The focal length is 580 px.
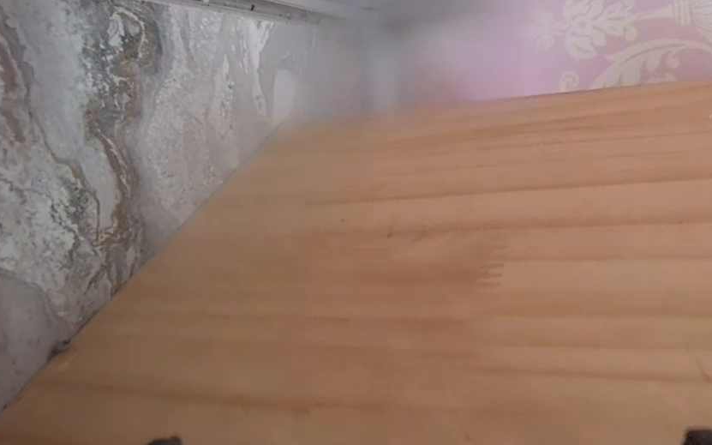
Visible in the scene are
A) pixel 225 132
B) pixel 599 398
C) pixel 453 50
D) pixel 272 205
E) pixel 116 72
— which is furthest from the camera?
pixel 453 50

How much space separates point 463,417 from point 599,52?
413mm

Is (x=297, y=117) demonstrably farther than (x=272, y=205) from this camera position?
Yes

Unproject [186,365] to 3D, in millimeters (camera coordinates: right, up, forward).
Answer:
(-46, -36, 179)

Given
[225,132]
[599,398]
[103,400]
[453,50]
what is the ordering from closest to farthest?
[599,398] < [103,400] < [225,132] < [453,50]

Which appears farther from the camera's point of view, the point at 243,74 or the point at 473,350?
the point at 243,74

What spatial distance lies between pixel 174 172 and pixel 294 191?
0.156ft

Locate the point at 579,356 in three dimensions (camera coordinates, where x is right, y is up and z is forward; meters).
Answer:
(0.054, -0.030, 0.138)

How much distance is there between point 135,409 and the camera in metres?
0.171

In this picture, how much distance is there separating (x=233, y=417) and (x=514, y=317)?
7.5cm

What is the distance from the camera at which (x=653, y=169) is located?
0.194 m

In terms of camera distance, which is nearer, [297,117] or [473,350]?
[473,350]

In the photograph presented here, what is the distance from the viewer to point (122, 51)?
219 mm

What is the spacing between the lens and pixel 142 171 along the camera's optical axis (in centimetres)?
22.9

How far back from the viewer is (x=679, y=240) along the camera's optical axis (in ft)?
0.526

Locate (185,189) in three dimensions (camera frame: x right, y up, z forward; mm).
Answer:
(-68, 15, 250)

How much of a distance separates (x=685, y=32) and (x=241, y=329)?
0.424 meters

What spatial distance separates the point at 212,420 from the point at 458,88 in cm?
41.4

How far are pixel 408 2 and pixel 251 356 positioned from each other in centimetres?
40.8

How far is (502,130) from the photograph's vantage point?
0.250m

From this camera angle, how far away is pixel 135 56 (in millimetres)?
225

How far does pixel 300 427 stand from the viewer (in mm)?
148

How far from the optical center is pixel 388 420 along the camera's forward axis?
142mm
